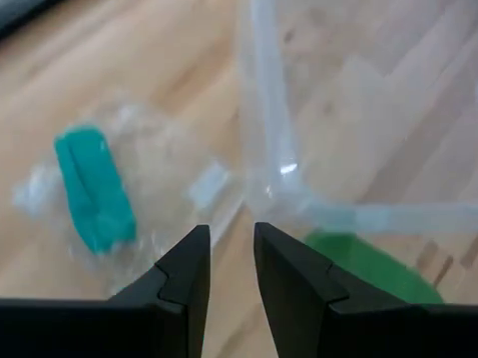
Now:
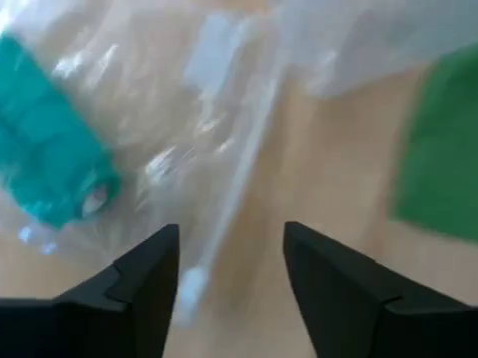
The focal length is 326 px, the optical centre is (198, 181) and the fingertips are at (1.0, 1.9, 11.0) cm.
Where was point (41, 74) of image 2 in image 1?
[111, 160]
